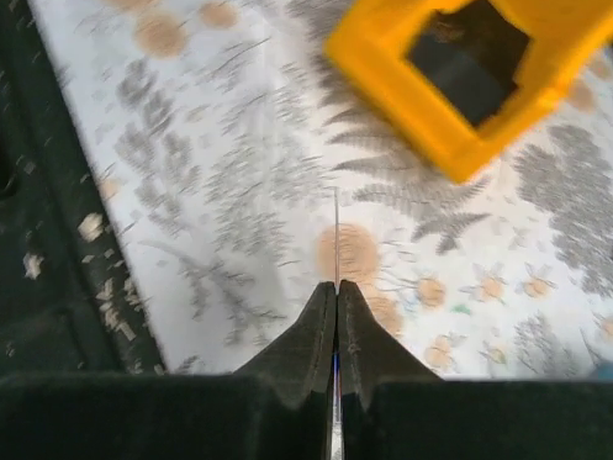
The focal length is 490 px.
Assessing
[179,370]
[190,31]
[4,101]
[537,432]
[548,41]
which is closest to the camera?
[537,432]

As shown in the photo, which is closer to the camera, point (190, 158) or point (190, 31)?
point (190, 158)

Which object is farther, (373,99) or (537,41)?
(537,41)

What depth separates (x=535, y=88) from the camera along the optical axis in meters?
0.28

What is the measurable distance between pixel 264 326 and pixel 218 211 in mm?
70

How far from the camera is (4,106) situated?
27.2 centimetres

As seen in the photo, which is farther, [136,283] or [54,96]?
[54,96]

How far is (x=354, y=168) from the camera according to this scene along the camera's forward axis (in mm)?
305

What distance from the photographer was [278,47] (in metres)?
0.32

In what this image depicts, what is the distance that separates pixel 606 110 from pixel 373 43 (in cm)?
21.9

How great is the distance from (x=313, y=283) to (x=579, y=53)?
0.20 meters

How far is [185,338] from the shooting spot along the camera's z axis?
257 millimetres

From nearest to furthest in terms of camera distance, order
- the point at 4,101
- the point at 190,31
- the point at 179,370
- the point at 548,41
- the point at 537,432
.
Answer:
the point at 537,432 → the point at 179,370 → the point at 4,101 → the point at 190,31 → the point at 548,41

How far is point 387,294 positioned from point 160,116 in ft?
0.56

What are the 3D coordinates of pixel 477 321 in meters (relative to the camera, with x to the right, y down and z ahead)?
(0.107, 0.057, 0.295)

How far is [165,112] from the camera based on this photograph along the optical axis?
0.947 feet

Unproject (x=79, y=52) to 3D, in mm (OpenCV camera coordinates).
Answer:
(-131, -103, 288)

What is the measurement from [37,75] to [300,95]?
5.91 inches

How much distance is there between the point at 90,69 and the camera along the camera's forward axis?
0.939 ft

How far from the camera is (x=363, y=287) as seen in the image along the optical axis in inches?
11.22

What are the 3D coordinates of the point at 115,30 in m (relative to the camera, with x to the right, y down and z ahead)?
(-0.114, -0.119, 0.296)

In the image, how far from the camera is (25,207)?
263 mm

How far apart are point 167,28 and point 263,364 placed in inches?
10.81
